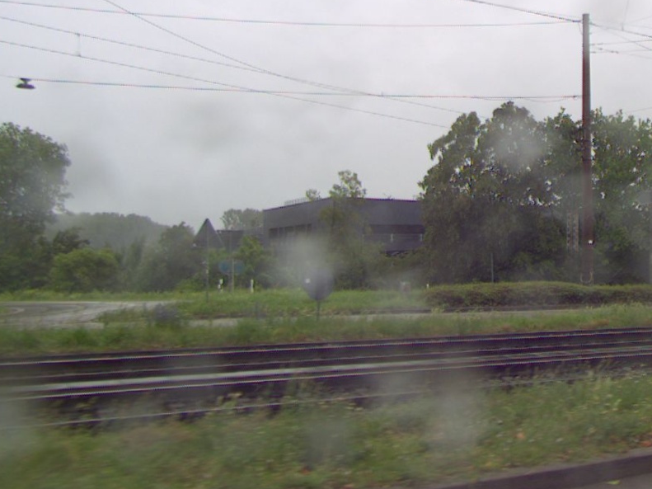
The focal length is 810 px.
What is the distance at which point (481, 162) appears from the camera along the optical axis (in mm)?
52972

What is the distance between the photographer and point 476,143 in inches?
1883

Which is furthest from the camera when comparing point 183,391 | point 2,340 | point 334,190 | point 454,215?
point 334,190

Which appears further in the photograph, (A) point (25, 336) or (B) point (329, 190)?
(B) point (329, 190)

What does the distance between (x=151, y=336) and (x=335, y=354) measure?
3.17 metres

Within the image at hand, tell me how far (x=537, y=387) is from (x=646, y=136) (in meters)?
47.1

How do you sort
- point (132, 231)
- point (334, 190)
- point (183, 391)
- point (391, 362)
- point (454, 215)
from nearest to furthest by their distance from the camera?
point (183, 391), point (391, 362), point (454, 215), point (334, 190), point (132, 231)

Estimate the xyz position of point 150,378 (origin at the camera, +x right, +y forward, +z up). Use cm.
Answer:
(-183, 914, -138)

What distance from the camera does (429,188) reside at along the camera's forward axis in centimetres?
4967

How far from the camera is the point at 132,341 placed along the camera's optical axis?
12476mm

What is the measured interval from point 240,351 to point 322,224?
49.9 meters

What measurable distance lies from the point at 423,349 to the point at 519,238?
39.6m

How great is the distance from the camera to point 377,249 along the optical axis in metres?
55.7

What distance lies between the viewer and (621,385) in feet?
21.8

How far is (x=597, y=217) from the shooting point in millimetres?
48940

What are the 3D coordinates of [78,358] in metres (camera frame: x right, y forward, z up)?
(-3.16, 11.35, -1.43)

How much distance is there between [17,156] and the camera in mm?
83891

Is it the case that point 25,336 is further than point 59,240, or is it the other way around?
point 59,240

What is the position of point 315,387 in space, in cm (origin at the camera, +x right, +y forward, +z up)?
(-7, 655, -109)

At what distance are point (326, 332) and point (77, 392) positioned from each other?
5751 mm

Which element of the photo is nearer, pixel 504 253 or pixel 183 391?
pixel 183 391

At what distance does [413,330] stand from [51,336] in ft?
18.3

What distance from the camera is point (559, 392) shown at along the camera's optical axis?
6.63m
